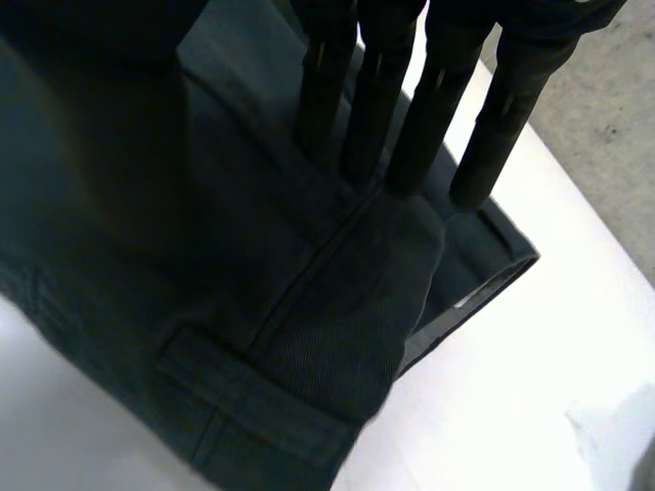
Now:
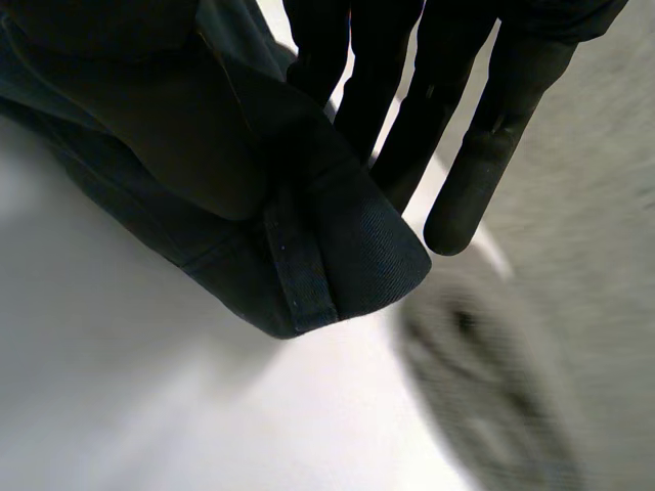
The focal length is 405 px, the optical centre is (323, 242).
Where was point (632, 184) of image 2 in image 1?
out of view
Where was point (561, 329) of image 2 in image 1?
out of view
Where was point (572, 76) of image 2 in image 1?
out of view
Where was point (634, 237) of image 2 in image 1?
out of view
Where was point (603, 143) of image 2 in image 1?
out of view
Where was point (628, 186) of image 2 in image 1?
out of view
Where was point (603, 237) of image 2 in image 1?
out of view
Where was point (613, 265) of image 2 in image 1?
out of view
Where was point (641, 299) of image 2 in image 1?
out of view
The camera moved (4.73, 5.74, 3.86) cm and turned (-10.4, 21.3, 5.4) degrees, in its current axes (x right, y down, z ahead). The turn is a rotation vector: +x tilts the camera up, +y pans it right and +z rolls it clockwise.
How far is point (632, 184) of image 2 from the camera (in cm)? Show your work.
Match in image 1: out of view, so can't triangulate
Estimated depth ≈ 55.3 cm
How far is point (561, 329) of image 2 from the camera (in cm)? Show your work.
Match in image 1: out of view, so can't triangulate
Estimated depth ≈ 67.5 cm
